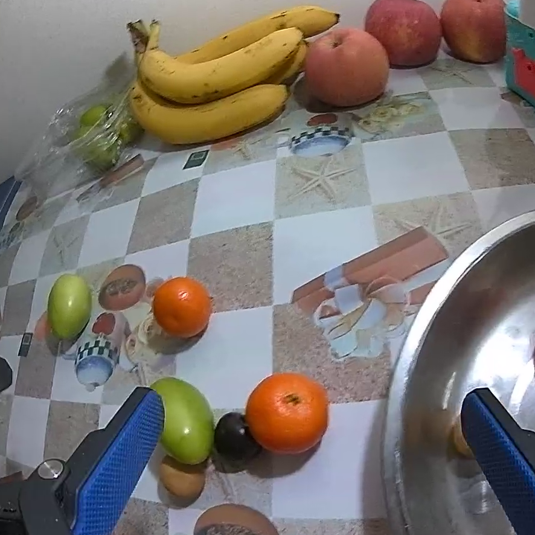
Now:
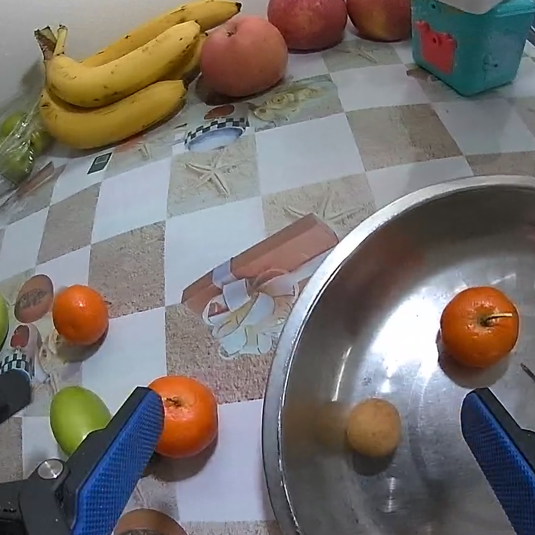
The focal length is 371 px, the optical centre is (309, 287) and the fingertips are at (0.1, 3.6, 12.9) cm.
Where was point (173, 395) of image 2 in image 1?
[291, 392]
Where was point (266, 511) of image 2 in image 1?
[366, 509]
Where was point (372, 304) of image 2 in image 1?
[481, 316]
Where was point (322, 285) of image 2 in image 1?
[445, 295]
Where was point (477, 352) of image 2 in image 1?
out of view
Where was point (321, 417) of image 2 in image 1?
[432, 421]
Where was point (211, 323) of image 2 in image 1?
[322, 325]
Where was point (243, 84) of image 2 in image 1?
[348, 95]
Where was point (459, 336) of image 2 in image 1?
out of view
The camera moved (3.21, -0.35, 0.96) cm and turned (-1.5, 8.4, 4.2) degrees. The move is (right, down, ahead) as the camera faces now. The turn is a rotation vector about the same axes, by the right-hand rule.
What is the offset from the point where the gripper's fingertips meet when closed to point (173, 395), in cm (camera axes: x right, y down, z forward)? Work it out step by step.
Same point in image 1: (291, 392)
Lens distortion: too large to triangulate
Depth ~ 15.3 cm
Right of the camera ~ -6.1 cm
Down from the camera ~ 4.8 cm
From the fingertips = (right, down, depth) - fingertips = (-6.1, 4.8, 15.3) - (0.1, 3.6, 12.9) = (-6.2, 1.2, 2.4) cm
Between the fingers? no
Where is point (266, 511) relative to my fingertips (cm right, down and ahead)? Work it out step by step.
Same point in image 1: (366, 509)
Lens distortion: too large to triangulate
Depth ~ 15.5 cm
Right of the camera ~ -2.1 cm
Down from the camera ~ 10.8 cm
From the fingertips = (right, down, depth) - fingertips = (-2.1, 10.8, 15.5) - (0.1, 3.6, 12.9) = (-2.2, 7.2, 2.6) cm
Between the fingers? no
